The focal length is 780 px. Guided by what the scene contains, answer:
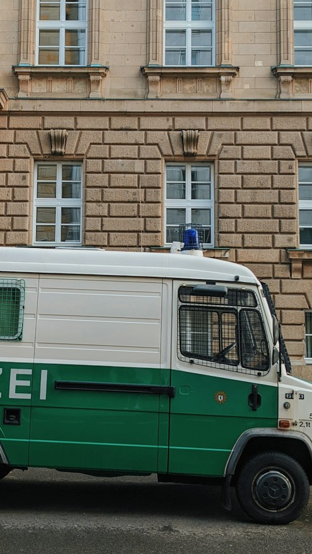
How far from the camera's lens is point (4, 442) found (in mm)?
8020

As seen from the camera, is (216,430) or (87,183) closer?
(216,430)

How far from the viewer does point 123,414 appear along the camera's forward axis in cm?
805

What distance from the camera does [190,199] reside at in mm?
18759

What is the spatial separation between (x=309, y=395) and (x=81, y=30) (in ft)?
44.3

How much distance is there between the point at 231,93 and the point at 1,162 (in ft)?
19.1

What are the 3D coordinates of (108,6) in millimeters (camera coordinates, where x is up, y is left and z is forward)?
(6705, 1170, 18700)

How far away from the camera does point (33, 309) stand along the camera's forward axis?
8.16 meters

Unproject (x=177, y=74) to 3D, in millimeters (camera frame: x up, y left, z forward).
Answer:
(4917, -532, 18566)

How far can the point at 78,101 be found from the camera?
18488 mm

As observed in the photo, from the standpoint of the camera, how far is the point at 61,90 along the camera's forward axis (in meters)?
18.6

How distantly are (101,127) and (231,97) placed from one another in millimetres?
3227

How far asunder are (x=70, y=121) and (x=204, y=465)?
40.1 ft

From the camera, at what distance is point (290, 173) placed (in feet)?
61.1

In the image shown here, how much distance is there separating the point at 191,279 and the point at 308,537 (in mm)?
2718

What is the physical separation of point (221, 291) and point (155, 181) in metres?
10.6

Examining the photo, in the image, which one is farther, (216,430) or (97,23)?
(97,23)

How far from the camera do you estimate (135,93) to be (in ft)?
61.2

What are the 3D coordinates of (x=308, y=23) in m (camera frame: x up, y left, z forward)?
(6.29, -3.77, 19.03)

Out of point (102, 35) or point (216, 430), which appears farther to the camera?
point (102, 35)

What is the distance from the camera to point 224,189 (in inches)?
730
